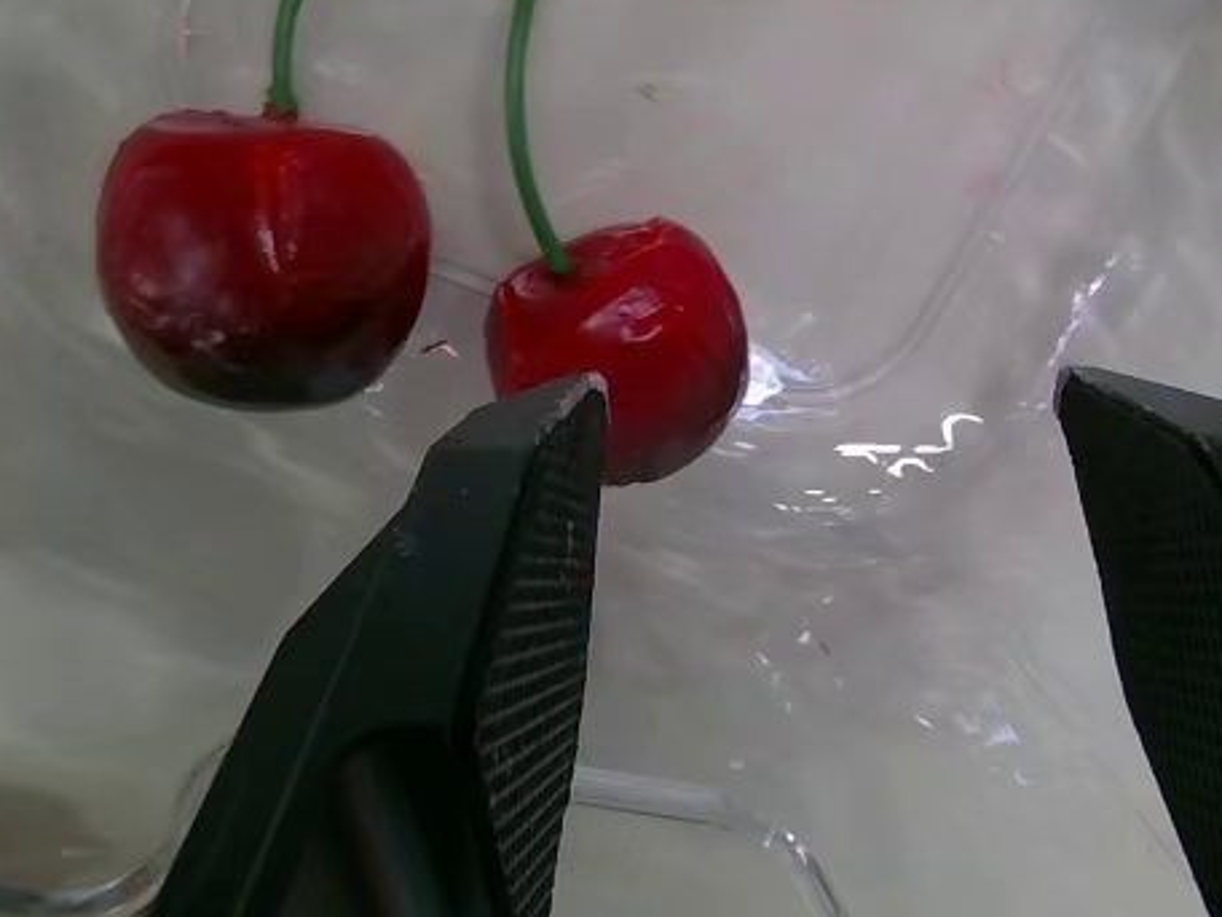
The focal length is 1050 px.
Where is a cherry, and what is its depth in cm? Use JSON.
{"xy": [644, 309], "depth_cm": 11.8}
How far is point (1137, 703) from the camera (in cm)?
8.7
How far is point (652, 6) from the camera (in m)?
0.118
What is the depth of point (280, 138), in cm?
9.6
